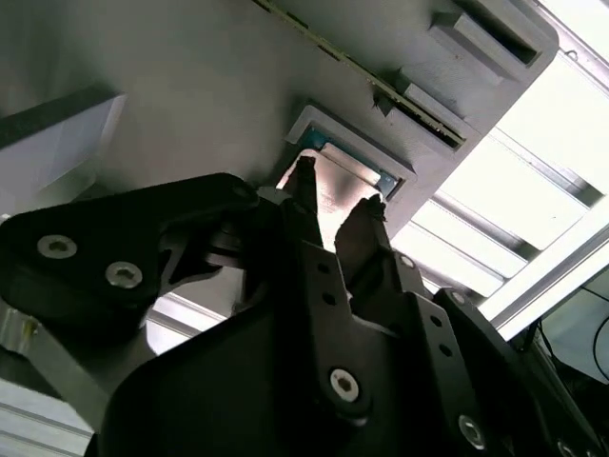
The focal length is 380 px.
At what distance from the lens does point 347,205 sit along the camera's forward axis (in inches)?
6.68

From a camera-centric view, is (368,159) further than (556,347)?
No

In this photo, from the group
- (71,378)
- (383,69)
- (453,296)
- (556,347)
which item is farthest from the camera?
(556,347)

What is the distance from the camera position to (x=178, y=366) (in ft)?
0.199

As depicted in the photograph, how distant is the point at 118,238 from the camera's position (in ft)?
0.250

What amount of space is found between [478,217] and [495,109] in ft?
0.192

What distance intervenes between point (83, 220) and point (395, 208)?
140 millimetres

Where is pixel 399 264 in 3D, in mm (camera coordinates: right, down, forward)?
(30, 12, 118)

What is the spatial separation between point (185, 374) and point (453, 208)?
167 mm

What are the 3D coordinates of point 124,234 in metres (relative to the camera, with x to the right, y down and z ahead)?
(-0.037, 0.002, 0.078)

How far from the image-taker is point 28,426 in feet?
1.003

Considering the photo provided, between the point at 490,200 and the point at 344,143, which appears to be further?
the point at 490,200

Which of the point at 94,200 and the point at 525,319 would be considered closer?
the point at 94,200

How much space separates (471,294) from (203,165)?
0.554ft

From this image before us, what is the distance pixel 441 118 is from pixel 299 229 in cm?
7.5

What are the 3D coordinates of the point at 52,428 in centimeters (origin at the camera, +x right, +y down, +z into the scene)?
(-20.5, 16.6, 30.7)

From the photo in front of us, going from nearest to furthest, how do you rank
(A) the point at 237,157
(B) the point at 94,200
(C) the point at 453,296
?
(B) the point at 94,200, (C) the point at 453,296, (A) the point at 237,157

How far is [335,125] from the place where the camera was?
0.154 meters

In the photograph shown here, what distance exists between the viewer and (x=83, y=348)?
0.064m

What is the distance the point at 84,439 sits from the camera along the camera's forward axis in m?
0.313

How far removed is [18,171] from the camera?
11.6cm

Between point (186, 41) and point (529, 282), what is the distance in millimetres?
215

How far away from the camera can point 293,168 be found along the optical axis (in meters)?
0.160
